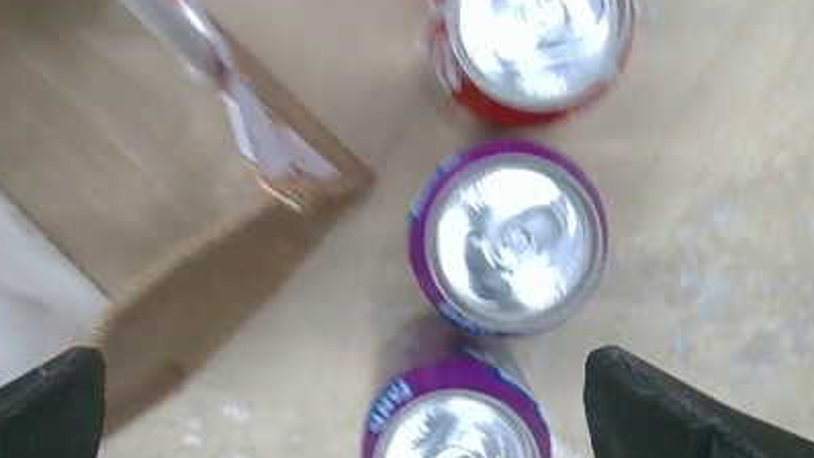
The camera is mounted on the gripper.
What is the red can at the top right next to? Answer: It is next to a purple can.
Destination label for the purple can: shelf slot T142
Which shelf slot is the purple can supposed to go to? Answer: T142
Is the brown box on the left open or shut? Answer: The box is open at the top.
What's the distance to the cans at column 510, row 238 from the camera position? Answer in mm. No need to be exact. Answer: Approximately 250 mm.
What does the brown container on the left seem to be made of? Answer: Cardboard
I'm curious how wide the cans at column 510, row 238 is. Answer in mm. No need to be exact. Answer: Approximately 61 mm.
